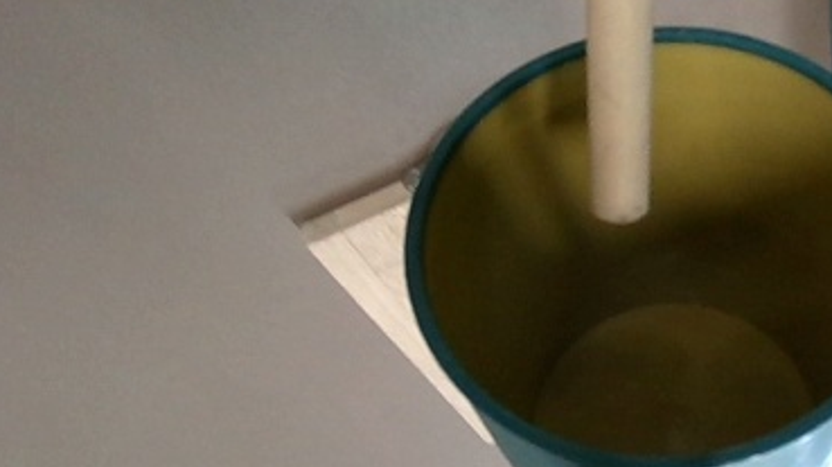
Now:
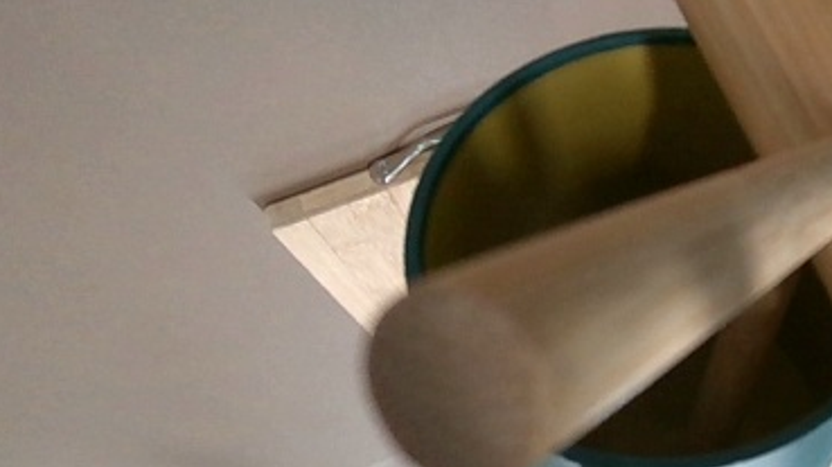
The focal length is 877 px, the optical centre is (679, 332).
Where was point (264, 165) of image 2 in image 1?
[296, 174]
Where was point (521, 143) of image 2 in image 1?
moved
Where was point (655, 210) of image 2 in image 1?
moved
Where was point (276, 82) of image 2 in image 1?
[293, 72]
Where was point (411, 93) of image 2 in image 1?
[433, 87]
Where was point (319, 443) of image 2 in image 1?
out of view
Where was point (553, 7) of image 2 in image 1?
out of view
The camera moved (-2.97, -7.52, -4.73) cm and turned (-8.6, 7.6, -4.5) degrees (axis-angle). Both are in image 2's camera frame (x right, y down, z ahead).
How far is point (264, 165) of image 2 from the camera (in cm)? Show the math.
Match in image 1: (296, 174)
Lens distortion: small
With the camera's turn undone = (296, 174) rotated by (8.6, -7.6, 4.5) degrees = (148, -23)
Disparity in y = -23 − 165 = -188 px
Pixels from centre = -23 − 332 = -355 px
Depth = (focal length × move down − pixels from centre × move ahead) ÷ disparity = (877 × (-7.52) − (-355) × (-4.73)) ÷ (-188) = (-6595.04 − 1679.15) ÷ (-188) = -8274.19 ÷ (-188) = 44.0 cm
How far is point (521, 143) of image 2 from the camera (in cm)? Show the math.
Match in image 1: it moved, so can't triangulate
Depth ≈ 15.8 cm
